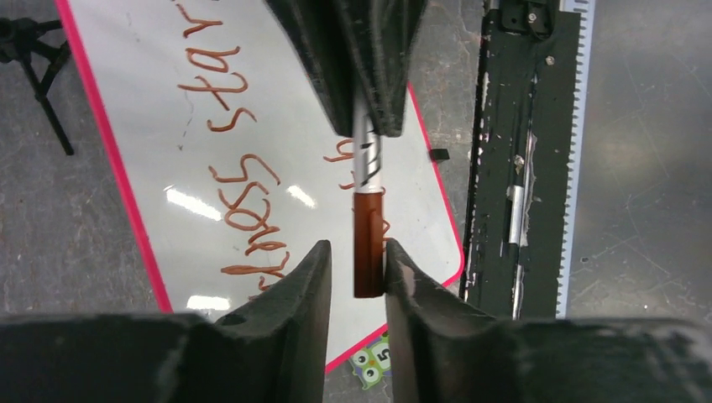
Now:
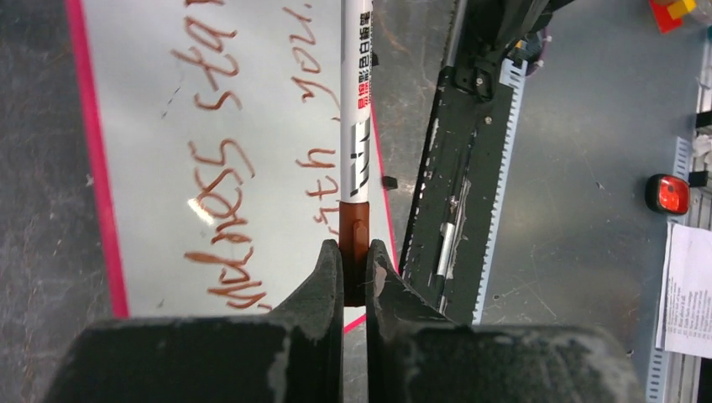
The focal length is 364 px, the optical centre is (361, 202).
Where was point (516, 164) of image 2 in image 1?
[594, 103]
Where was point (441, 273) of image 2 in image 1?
[513, 241]
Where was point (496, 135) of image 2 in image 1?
[563, 75]
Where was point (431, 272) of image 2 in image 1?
[502, 241]
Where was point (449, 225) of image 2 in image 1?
[517, 188]
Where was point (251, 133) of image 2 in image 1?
[270, 142]
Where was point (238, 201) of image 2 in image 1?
[266, 211]
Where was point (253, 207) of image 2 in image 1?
[283, 213]
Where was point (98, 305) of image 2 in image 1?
hidden
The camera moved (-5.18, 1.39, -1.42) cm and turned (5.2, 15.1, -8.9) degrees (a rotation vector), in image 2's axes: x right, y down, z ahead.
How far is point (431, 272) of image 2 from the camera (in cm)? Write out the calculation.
Same point in image 1: (502, 241)
Lens distortion: small
Without the rotation = (502, 241) rotated by (-5.2, -15.1, 8.9) degrees = (392, 285)
Disparity in x = 392 − 431 = -39 px
Pixels from centre = 392 − 361 = 31 px
Depth = (focal length × move right − pixels from centre × move ahead) / disparity = (364 × (-5.18) − 31 × (-1.42)) / (-39) = (-1885.52 − (-44.02)) / (-39) = -1841.5 / (-39) = 47.2 cm
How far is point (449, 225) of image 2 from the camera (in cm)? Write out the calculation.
Same point in image 1: (517, 188)
Lens distortion: small
Without the rotation = (517, 188) rotated by (-5.2, -15.1, 8.9) degrees = (411, 236)
Disparity in x = 411 − 449 = -38 px
Pixels from centre = 411 − 361 = 50 px
Depth = (focal length × move right − pixels from centre × move ahead) / disparity = (364 × (-5.18) − 50 × (-1.42)) / (-38) = (-1885.52 − (-71)) / (-38) = -1814.52 / (-38) = 47.8 cm
